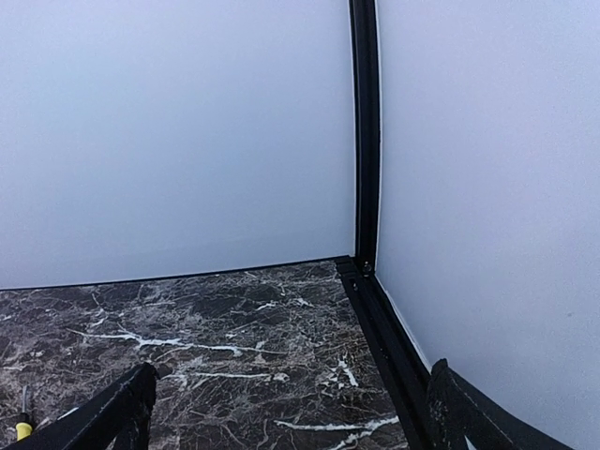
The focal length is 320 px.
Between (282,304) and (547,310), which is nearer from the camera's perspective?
(547,310)

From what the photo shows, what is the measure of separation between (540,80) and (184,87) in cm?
42.4

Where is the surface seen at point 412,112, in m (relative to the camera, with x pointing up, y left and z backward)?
(0.132, -0.142, -0.340)

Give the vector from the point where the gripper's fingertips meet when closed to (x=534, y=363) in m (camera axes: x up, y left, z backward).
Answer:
(-0.048, -0.177, -0.078)

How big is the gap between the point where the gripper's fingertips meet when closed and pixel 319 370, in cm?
25.3

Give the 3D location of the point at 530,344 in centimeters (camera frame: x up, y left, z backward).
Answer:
(-8.7, -17.5, -17.9)

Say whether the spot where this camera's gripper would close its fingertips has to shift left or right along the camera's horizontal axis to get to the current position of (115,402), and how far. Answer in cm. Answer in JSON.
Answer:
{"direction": "left", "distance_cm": 4.6}

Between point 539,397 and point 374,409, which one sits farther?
point 374,409

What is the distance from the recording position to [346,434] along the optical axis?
249 millimetres

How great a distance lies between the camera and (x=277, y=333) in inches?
15.02

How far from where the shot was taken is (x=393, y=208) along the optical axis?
1.441 feet

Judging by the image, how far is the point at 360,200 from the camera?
496 mm

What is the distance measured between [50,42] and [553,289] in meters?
0.66

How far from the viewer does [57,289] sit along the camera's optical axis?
480 mm

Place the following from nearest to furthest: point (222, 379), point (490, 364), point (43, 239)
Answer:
1. point (490, 364)
2. point (222, 379)
3. point (43, 239)

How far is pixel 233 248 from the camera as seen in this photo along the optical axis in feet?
1.74

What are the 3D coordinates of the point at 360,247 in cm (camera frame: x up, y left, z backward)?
(-3.6, -11.7, -53.3)

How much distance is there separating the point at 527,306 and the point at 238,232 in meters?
0.42

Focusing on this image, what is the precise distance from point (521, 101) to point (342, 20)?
0.33 m

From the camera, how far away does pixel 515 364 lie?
0.19m

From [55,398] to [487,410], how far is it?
0.42 meters

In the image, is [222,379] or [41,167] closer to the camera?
[222,379]

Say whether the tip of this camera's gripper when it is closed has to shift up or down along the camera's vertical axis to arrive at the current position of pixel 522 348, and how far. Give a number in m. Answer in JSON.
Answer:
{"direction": "down", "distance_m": 0.041}

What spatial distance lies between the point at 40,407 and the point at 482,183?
0.52m

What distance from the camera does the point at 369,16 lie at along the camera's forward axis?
14.79 inches

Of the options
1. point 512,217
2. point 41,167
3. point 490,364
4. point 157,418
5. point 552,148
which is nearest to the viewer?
point 552,148

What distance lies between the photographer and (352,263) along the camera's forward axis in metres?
0.52
